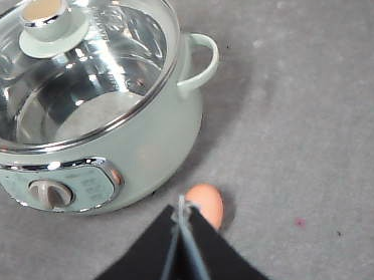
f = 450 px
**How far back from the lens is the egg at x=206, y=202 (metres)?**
Its depth is about 0.438m.

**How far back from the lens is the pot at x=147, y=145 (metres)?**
Its depth is about 0.423m.

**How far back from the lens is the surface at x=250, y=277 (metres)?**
Its depth is about 0.090m.

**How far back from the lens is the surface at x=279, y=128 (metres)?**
Its depth is about 0.516m.

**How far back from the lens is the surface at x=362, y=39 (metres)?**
Its depth is about 0.571m.

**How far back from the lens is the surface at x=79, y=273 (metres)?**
Its depth is about 0.459m.

